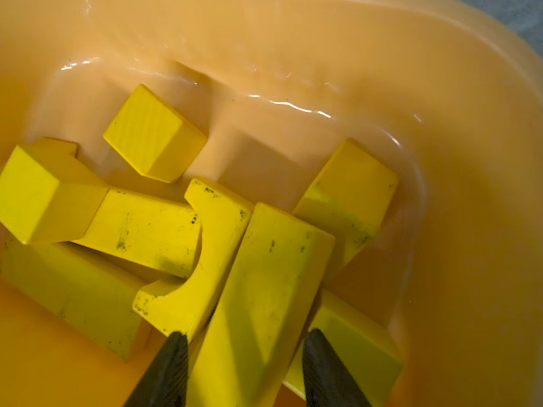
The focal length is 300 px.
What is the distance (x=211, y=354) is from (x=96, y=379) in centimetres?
5.2

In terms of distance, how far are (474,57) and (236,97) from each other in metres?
0.09

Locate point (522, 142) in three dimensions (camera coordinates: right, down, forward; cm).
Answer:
(6.2, -1.5, 8.2)

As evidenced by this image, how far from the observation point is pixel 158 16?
11.6 centimetres

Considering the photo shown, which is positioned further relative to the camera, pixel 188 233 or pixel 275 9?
pixel 188 233

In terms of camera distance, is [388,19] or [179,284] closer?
[388,19]

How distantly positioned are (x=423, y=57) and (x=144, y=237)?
0.12 m

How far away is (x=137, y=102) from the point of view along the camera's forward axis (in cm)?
12.6

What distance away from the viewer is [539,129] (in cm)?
7.7

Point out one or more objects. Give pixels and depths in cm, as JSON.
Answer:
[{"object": "long yellow bar", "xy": [261, 304], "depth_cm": 10.9}]

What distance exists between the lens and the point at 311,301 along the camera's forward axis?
11.3 cm

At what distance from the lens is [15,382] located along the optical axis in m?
0.10

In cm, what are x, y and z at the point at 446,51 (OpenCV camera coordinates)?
(4.7, -3.9, 8.5)

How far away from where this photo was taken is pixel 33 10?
0.13 meters

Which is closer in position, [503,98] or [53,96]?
[503,98]

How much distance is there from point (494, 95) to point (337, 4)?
47 mm

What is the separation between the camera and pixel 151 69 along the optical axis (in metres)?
0.15

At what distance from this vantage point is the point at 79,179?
0.417 ft
